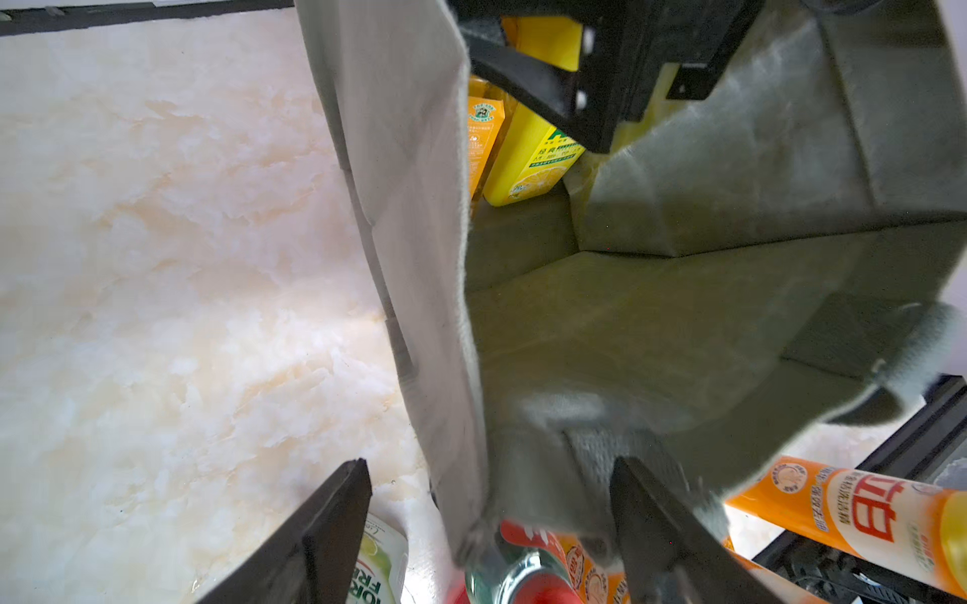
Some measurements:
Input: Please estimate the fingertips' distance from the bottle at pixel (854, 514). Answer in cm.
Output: 29.1 cm
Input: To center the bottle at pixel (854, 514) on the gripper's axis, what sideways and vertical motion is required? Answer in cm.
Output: right by 24.5 cm, down by 13.9 cm
